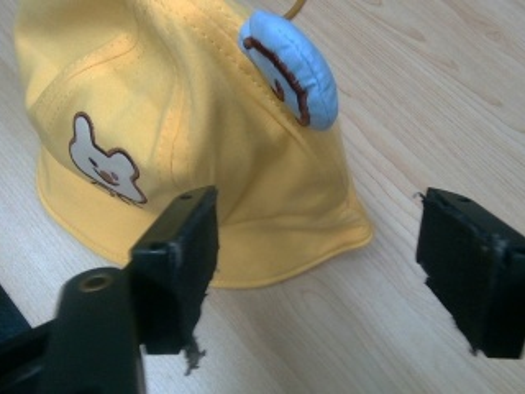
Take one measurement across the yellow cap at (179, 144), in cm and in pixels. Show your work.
True size ≈ 14.6 cm
Opposite edges: (41, 144), (342, 144)
Size in the image = 342 − 41 = 301 px
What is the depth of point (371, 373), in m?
0.213
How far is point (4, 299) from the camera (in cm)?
21.3
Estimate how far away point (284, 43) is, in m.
0.105
